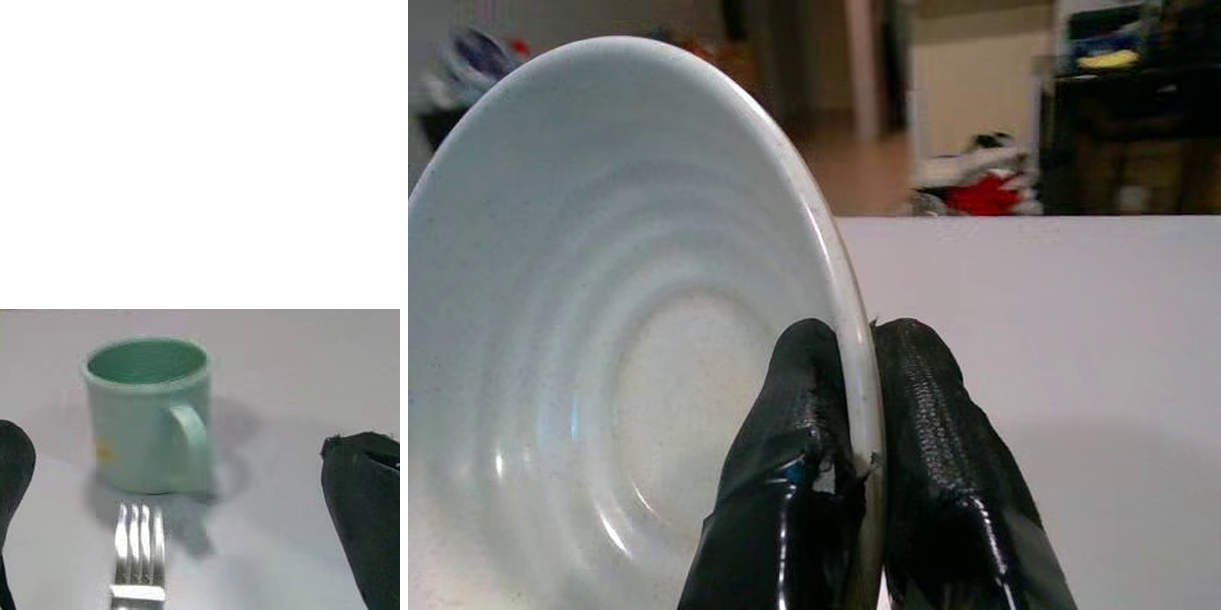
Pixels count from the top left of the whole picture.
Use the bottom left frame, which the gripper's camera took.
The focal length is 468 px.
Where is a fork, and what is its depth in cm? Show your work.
Pixel: (136, 573)
Opposite edges: (110, 592), (165, 592)
Size in pixels = 165 - 110 = 55 px
Physical size ≈ 2.6 cm
Depth = focal length × physical size / size in pixels = 468 × 2.6 / 55 = 22.1 cm
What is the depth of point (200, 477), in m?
0.24
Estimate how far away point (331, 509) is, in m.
0.10
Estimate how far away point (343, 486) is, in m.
0.09
